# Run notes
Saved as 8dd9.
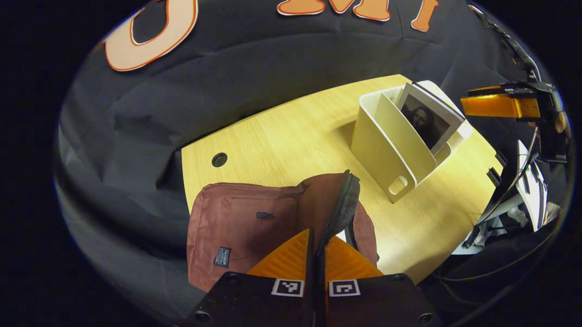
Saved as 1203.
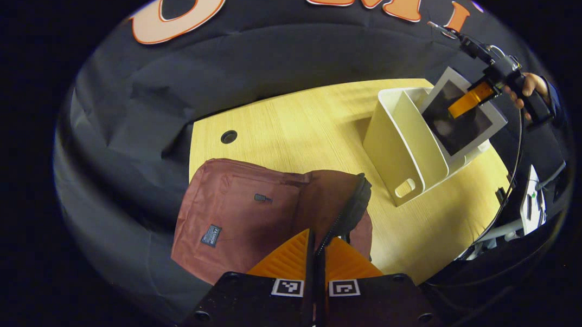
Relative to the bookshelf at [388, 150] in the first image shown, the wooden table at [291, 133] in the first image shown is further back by 23.1 cm.
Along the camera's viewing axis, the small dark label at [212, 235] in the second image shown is 28.9 cm out.
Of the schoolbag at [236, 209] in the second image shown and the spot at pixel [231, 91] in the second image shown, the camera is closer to the schoolbag at [236, 209] in the second image shown.
